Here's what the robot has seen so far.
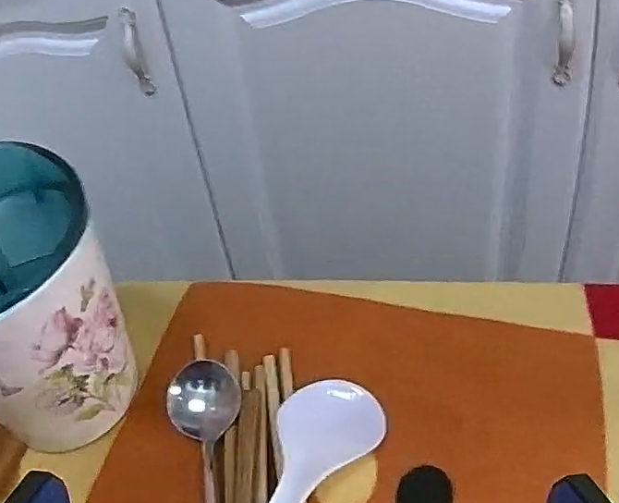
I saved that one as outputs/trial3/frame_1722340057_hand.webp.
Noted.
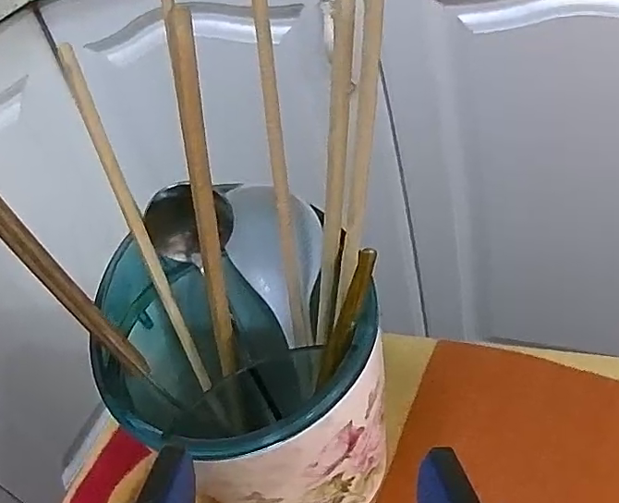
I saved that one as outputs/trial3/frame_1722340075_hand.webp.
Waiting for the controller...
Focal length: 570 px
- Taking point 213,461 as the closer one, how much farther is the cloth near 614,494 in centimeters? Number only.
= 4.9
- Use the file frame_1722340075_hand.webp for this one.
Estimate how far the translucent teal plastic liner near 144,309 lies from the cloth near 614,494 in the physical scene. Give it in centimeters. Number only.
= 25.3
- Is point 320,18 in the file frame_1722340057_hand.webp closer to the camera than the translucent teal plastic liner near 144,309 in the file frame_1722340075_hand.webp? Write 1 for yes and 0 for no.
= 0
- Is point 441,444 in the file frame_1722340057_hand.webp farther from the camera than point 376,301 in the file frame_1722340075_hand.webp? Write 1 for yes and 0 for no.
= 1
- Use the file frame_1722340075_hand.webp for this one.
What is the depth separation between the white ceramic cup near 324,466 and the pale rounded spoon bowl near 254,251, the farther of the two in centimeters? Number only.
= 5.0
